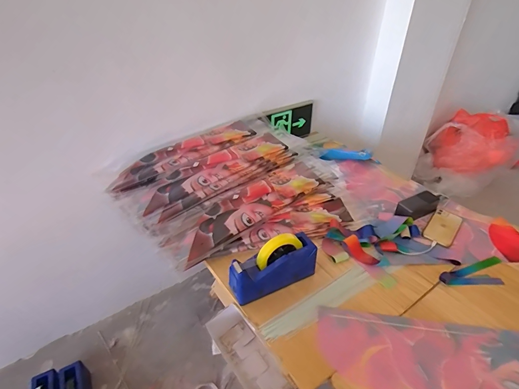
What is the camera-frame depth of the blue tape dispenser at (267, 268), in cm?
71.1
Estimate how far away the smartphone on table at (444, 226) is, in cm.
91.7
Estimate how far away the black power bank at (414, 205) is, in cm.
96.1
